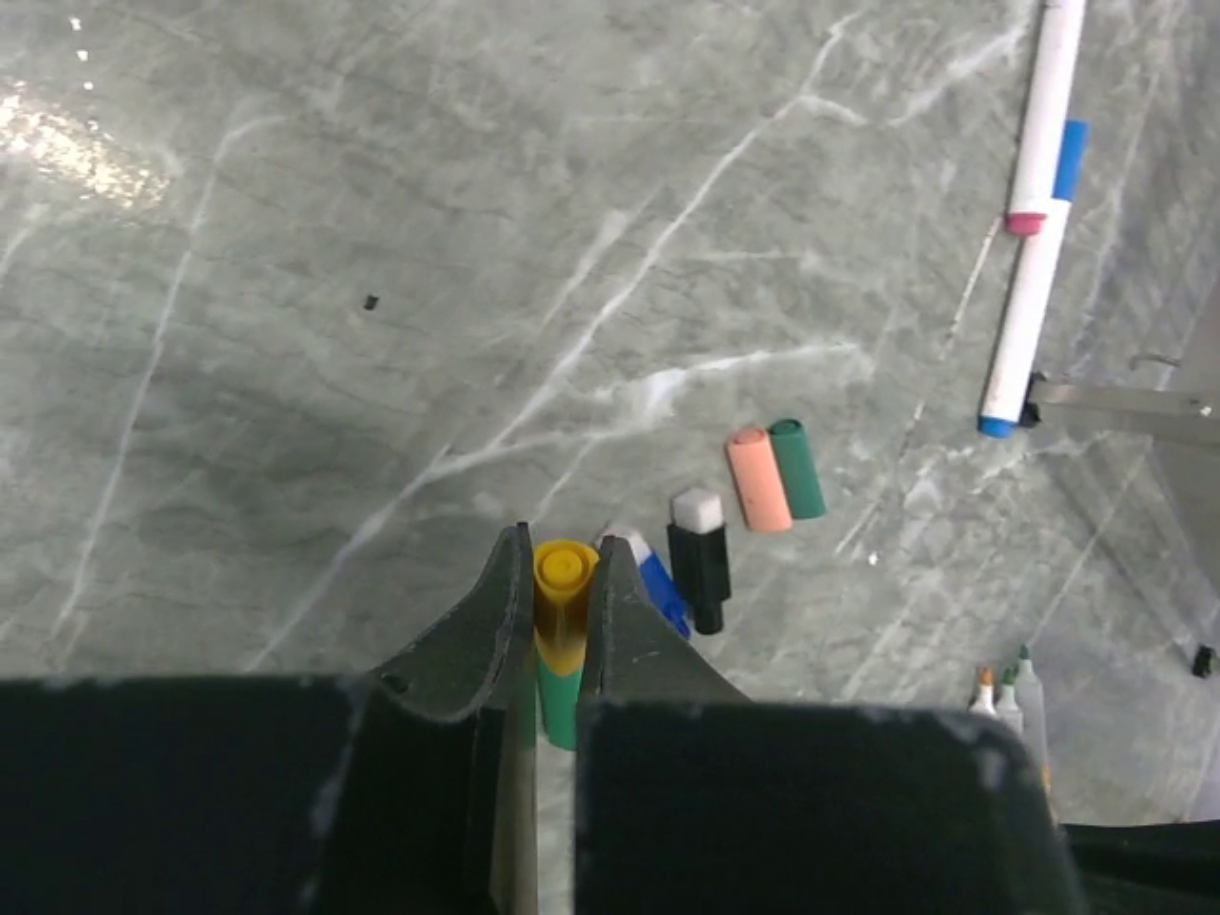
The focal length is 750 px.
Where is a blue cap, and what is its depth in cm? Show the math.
Pixel: (1074, 132)
Opposite edges: (1063, 198), (1078, 121)
Apparent size = sqrt((1078 - 1063)**2 + (198 - 121)**2) = 78 px
Real size ~ 2.9 cm
Depth = focal length * real size / apparent size = 750 * 2.9 / 78 = 27.9 cm
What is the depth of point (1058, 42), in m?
0.26
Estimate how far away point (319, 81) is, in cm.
13.7
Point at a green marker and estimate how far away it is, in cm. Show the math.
Pixel: (790, 443)
Opposite edges: (783, 419), (809, 517)
Apparent size = sqrt((809 - 783)**2 + (517 - 419)**2) = 101 px
Real size ~ 3.1 cm
Depth = focal length * real size / apparent size = 750 * 3.1 / 101 = 23.0 cm
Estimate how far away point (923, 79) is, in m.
0.24
